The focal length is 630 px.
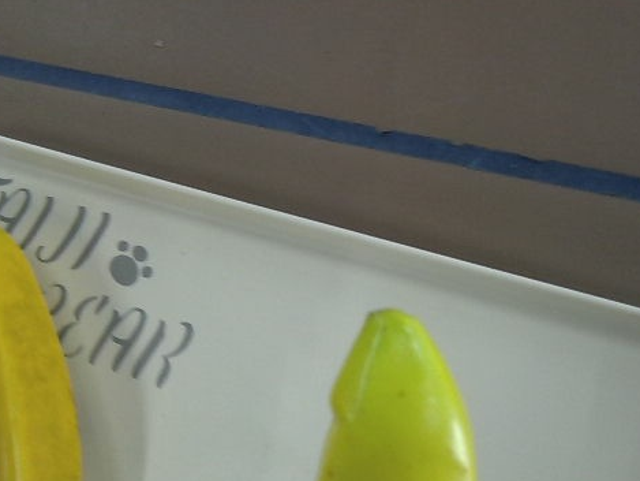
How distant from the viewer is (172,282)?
0.25 m

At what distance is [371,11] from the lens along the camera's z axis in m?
0.25

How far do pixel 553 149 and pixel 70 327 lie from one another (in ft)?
0.65

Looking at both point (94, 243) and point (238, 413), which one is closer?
point (238, 413)

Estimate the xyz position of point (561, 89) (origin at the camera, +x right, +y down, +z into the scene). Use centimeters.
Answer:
(8.9, -5.6, 23.4)

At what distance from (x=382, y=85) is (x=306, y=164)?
4.3 cm

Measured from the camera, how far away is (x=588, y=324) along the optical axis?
0.708 ft

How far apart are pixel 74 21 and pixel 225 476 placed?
0.660 feet

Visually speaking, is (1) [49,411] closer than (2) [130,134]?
Yes

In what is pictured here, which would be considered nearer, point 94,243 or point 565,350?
point 565,350

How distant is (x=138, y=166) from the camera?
0.26 metres

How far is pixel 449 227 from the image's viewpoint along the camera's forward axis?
0.768ft

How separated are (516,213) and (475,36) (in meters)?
0.07

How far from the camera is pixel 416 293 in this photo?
0.23 metres

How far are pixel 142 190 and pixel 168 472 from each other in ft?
0.36

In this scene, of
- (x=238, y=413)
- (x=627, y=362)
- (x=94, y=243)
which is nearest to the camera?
(x=627, y=362)

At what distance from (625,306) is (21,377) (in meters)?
0.21

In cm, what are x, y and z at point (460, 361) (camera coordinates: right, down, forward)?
(5.0, 4.3, 22.4)

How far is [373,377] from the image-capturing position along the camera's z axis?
148 mm

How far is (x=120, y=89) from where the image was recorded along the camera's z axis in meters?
0.27

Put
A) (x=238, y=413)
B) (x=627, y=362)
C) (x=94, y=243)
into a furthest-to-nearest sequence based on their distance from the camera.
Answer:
(x=94, y=243) > (x=238, y=413) > (x=627, y=362)

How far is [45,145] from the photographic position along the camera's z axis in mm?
273

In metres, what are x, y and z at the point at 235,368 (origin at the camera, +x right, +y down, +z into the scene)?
(-0.032, 0.048, 0.240)
